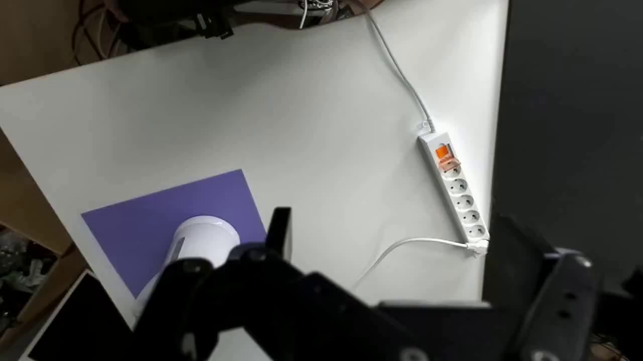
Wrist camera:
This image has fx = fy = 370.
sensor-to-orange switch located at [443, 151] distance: 733 millimetres.
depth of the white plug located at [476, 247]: 852 millimetres.
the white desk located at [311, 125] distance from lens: 707 millimetres.
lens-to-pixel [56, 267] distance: 1120 millimetres.
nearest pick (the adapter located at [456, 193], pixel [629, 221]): The adapter located at [456, 193].
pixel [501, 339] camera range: 84 millimetres.
